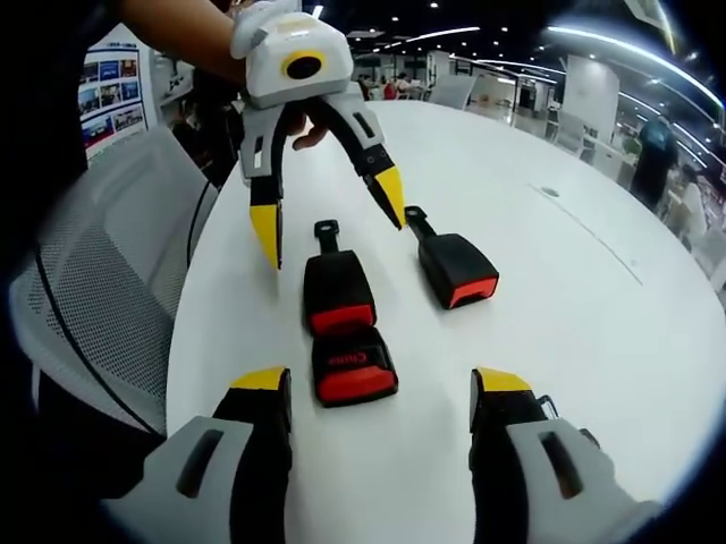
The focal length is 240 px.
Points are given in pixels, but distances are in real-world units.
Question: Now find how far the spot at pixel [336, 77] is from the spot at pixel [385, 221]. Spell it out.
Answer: Eighteen centimetres

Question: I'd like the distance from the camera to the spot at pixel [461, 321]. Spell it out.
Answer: Nineteen centimetres

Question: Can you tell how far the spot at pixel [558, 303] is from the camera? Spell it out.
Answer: Nineteen centimetres

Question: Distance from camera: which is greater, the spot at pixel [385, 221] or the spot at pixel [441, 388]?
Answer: The spot at pixel [385, 221]

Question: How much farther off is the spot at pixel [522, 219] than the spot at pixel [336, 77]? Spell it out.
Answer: Seventeen centimetres

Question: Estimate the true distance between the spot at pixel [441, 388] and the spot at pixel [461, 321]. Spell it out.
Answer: Six centimetres

